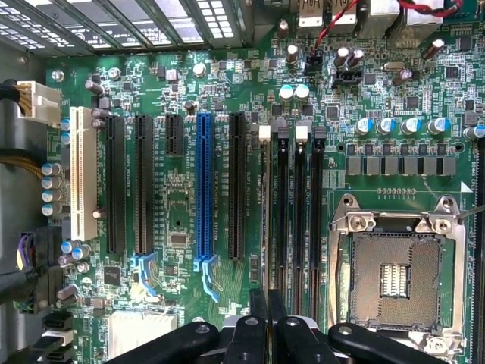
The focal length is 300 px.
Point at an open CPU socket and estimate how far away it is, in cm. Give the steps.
Pixel: (394, 273)
Opposite edges: (331, 276), (463, 279)
Size in pixels = √((463 − 331)² + (279 − 276)²) = 132 px
Actual size ≈ 7.6 cm
Depth = focal length × actual size ÷ size in pixels = 300 × 7.6 ÷ 132 = 17.3 cm
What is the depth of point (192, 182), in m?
0.196
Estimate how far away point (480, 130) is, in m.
0.163
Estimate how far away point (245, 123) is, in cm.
18.5
